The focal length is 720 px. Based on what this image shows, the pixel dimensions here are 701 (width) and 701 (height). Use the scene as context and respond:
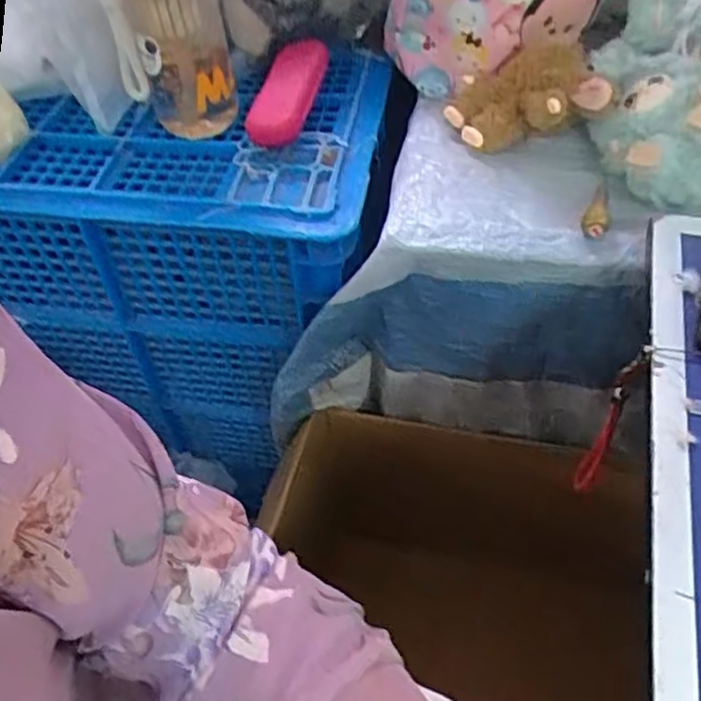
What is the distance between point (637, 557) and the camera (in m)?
0.799

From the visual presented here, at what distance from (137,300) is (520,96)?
1.277ft

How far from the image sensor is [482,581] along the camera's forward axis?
912mm

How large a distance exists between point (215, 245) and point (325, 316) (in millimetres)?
110

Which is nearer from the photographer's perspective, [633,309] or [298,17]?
[633,309]

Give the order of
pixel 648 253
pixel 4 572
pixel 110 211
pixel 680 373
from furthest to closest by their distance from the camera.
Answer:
1. pixel 110 211
2. pixel 648 253
3. pixel 680 373
4. pixel 4 572

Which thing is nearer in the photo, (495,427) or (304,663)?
(304,663)

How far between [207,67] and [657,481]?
1.597 ft

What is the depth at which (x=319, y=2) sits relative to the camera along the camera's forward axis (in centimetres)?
69.4

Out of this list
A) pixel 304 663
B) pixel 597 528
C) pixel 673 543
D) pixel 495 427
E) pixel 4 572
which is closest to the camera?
pixel 4 572

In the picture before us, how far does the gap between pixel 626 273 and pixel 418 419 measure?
0.907ft

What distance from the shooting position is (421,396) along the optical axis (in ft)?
2.296

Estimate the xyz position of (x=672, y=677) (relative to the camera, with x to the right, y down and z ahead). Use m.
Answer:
(0.150, 0.153, 0.334)

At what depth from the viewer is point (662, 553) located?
36.5 cm

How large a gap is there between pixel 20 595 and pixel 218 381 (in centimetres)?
50.9

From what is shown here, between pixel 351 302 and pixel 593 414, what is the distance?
249 mm

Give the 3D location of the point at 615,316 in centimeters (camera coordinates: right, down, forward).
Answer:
(21.2, -2.7, 57.0)

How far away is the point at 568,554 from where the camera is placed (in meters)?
0.843

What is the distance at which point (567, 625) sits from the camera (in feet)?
2.891

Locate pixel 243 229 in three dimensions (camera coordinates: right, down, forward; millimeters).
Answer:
(-85, -97, 573)

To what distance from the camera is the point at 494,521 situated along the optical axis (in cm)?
86.7

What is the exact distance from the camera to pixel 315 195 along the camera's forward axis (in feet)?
1.981

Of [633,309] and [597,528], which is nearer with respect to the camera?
[633,309]
